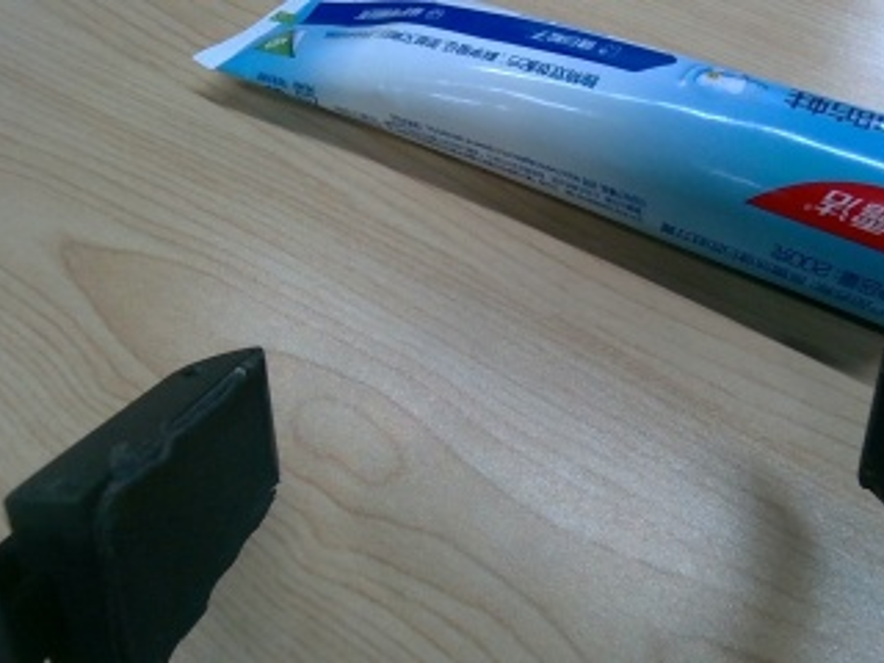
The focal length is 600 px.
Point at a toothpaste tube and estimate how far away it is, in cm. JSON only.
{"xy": [857, 205], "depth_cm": 10.7}
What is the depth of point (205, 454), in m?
0.069
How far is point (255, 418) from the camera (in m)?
0.080
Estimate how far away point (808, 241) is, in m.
0.113
